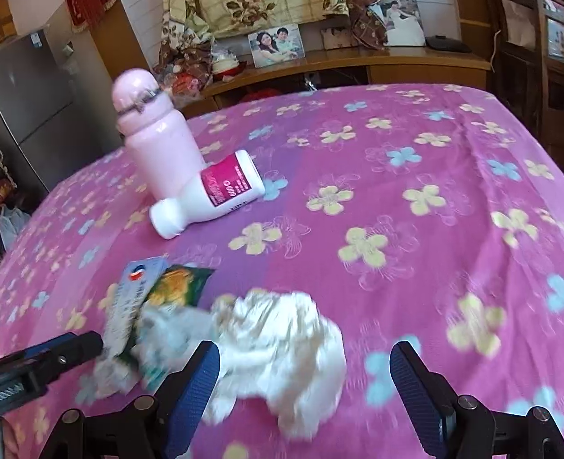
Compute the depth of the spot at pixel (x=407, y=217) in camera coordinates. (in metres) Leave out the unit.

0.203

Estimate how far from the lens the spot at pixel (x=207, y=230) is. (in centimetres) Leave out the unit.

26.3

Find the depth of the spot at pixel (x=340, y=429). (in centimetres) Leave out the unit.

11.0

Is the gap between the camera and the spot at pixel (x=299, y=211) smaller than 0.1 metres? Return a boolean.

False

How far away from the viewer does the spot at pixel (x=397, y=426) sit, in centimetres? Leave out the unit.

10.3

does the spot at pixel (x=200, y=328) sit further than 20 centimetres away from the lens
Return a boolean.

False

